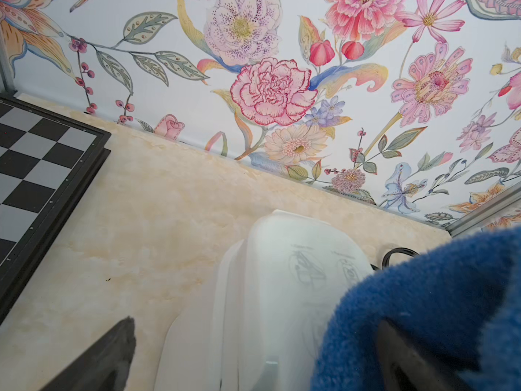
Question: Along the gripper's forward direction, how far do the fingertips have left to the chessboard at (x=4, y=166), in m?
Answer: 0.212 m

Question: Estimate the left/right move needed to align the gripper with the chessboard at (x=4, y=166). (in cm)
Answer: left 29.9 cm

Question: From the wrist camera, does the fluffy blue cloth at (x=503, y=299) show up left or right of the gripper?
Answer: right

